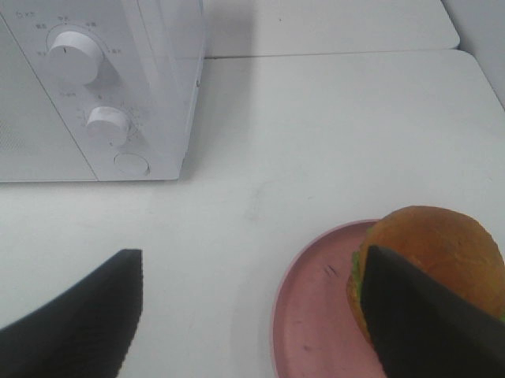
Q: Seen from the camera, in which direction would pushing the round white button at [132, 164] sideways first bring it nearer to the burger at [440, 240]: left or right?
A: right
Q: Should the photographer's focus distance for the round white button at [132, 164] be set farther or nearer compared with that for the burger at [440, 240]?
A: farther
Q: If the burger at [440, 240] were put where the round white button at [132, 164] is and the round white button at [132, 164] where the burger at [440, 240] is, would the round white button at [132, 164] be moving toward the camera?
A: yes
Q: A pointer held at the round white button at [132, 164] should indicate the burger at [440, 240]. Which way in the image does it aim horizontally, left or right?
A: right
